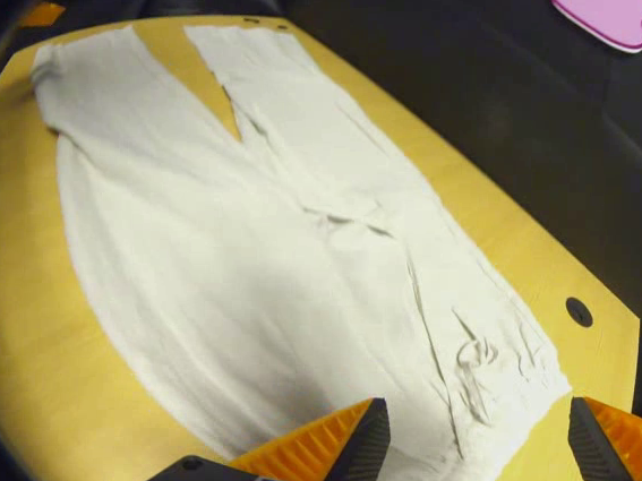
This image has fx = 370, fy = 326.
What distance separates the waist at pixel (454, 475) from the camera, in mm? About 202 mm.
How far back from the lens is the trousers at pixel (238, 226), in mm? 329 mm.
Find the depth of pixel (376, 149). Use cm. It's 45.6 cm away.
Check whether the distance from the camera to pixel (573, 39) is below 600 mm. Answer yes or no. yes
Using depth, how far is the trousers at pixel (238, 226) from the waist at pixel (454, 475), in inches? approx 11.4 in
